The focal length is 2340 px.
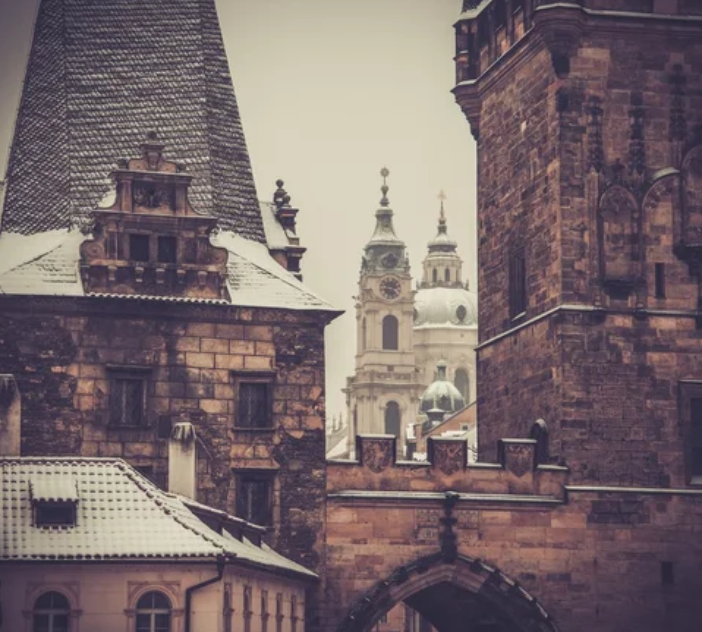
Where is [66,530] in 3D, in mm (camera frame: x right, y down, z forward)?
(-5184, 3901, 42700)

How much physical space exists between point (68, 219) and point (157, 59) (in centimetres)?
547

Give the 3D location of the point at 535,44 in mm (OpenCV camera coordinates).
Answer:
(4309, -6326, 54629)

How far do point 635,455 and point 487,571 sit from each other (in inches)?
168

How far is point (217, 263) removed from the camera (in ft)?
169

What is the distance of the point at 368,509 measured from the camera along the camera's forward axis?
5154 cm

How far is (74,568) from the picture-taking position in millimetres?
42009

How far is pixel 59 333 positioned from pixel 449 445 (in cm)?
901

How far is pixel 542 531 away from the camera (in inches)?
2041

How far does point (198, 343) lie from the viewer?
51235 mm

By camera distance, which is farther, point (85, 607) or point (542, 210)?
point (542, 210)

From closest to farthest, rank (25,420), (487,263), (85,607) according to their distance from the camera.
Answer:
(85,607) → (25,420) → (487,263)

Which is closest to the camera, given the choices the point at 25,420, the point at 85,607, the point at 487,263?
the point at 85,607

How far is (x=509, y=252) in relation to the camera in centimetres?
5674

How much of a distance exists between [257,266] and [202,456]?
4866 mm

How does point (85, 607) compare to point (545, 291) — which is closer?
point (85, 607)

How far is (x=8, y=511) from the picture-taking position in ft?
142

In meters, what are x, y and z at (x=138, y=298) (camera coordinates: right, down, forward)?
(-4.60, -0.38, 50.65)

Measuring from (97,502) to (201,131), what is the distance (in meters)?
13.8

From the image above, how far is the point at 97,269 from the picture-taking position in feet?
166

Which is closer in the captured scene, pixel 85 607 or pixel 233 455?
pixel 85 607

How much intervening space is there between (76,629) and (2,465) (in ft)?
13.9

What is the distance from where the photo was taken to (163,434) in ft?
166
